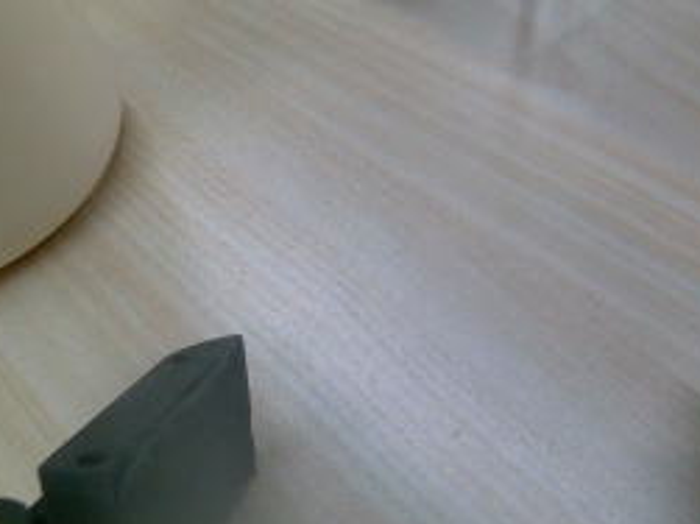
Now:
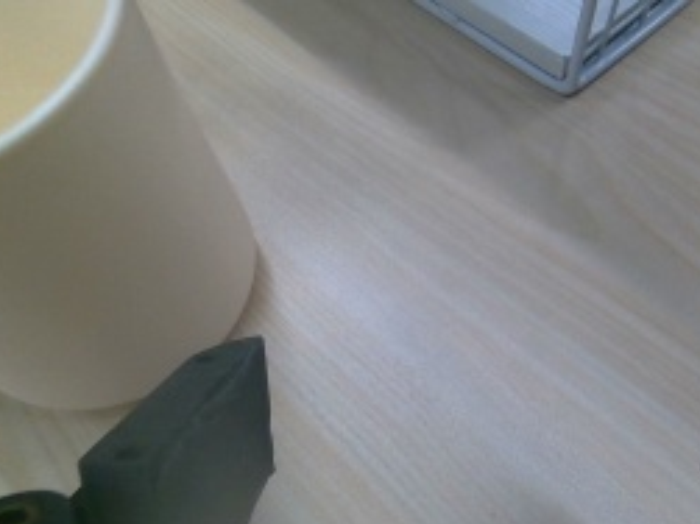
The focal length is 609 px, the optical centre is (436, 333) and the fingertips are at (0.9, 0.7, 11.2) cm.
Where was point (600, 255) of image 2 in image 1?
[589, 106]
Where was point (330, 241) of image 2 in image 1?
[230, 102]
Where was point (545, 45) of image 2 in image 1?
out of view
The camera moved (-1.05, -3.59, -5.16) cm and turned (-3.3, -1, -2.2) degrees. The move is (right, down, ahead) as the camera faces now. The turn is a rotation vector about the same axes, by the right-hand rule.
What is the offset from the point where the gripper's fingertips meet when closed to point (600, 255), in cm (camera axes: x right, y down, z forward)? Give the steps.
Same point in image 1: (589, 106)
Lens distortion: small
With the camera's turn undone = (589, 106) rotated by (3.3, 1, 2.2) degrees = (614, 70)
Parallax in y = 70 - 255 = -185 px
Pixels from centre = 70 - 333 = -263 px
Depth = (focal length * move down - pixels from centre * move ahead) / parallax = (609 * (-3.59) - (-263) * (-5.16)) / (-185) = (-2186.31 - 1357.08) / (-185) = -3543.39 / (-185) = 19.2 cm
Right of the camera = (x - centre x) * depth / focal length = (600 - 436) * 19.2 / 609 = 5.2 cm
Down from the camera = (y - centre y) * depth / focal length = (255 - 333) * 19.2 / 609 = -2.5 cm
Offset = (right, down, depth) - fingertips = (5.2, -2.5, 19.2) - (0.9, 0.7, 11.2) = (4.3, -3.2, 8.0) cm
Is that point where the fingertips would close? no
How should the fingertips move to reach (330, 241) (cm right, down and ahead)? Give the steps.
Same point in image 1: (230, 102)
Lens distortion: small
With the camera's turn undone = (230, 102) rotated by (3.3, 1, 2.2) degrees = (247, 55)
Parallax in y = 55 - 241 = -186 px
Pixels from centre = 55 - 333 = -278 px
Depth = (focal length * move down - pixels from centre * move ahead) / parallax = (609 * (-3.59) - (-278) * (-5.16)) / (-186) = (-2186.31 - 1434.48) / (-186) = -3620.79 / (-186) = 19.5 cm
Right of the camera = (x - centre x) * depth / focal length = (330 - 436) * 19.5 / 609 = -3.4 cm
Down from the camera = (y - centre y) * depth / focal length = (241 - 333) * 19.5 / 609 = -2.9 cm
Offset = (right, down, depth) - fingertips = (-3.4, -2.9, 19.5) - (0.9, 0.7, 11.2) = (-4.3, -3.6, 8.3) cm
Is that point where the fingertips would close? no
